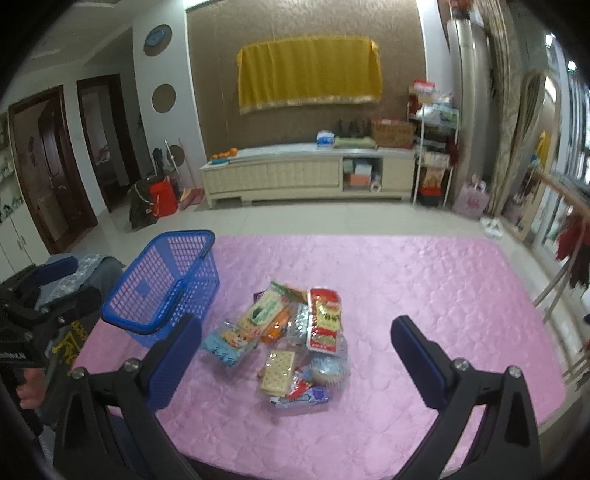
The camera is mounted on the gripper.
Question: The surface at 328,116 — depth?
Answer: The surface at 328,116 sits about 167.0cm away.

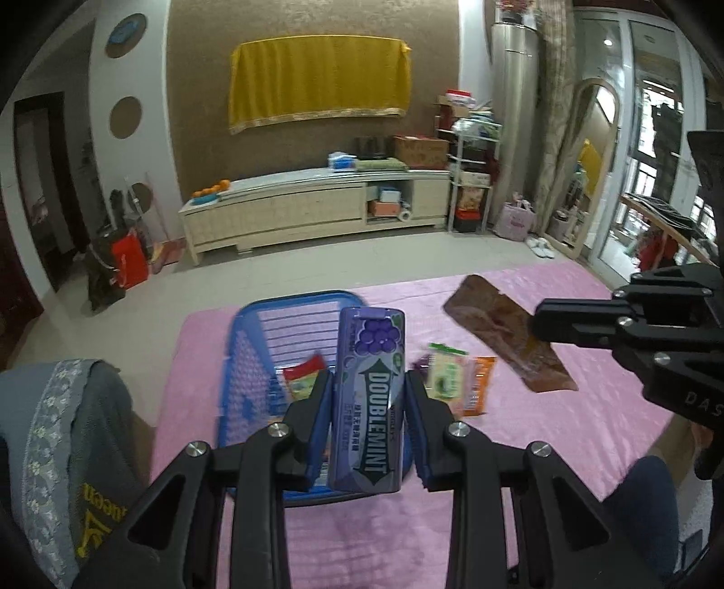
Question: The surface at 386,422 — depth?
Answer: The surface at 386,422 sits about 9.9cm away.

